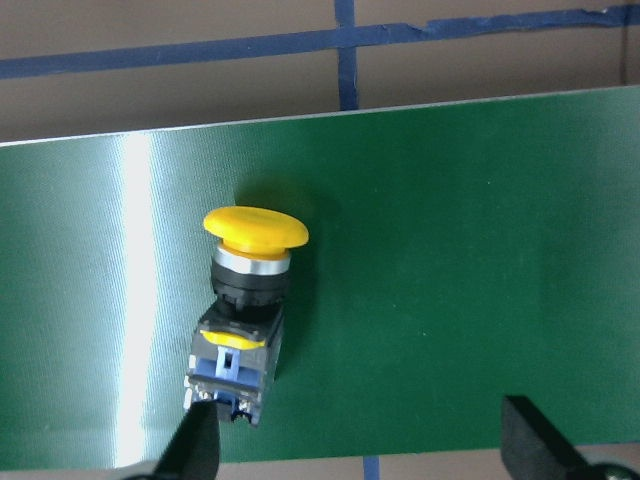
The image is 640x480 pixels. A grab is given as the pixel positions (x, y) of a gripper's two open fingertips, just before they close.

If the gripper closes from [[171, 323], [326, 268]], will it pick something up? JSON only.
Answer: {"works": true}

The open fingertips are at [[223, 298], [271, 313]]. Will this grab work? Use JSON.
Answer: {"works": false, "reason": "too_narrow"}

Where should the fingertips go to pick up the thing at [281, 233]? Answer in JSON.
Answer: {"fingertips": [[184, 289], [310, 322]]}

